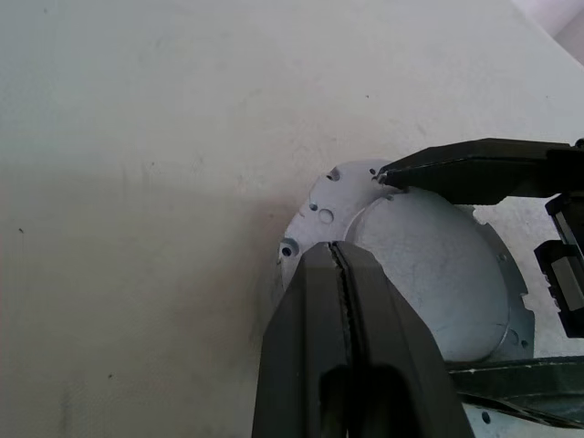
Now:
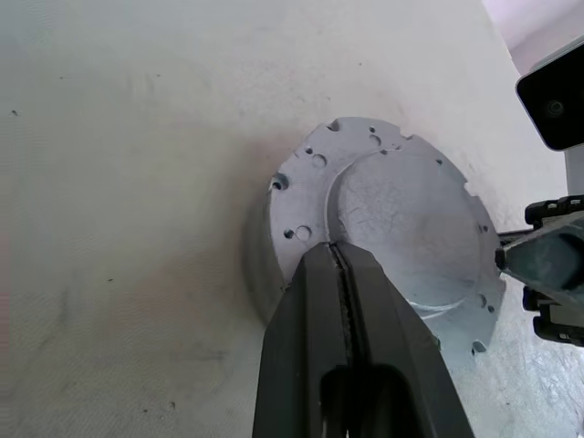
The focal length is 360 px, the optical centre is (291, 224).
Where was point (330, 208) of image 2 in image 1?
hidden
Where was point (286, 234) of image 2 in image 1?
hidden
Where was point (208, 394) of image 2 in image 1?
out of view
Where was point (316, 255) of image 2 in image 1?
on the gripper
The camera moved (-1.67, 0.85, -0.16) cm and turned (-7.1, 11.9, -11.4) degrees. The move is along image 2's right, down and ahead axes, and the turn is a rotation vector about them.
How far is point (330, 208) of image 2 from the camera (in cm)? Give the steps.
Match in image 1: hidden, so can't triangulate
Depth by eye: about 11.4 cm
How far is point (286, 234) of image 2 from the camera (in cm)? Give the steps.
Match in image 1: hidden, so can't triangulate
Depth by eye: about 10.7 cm
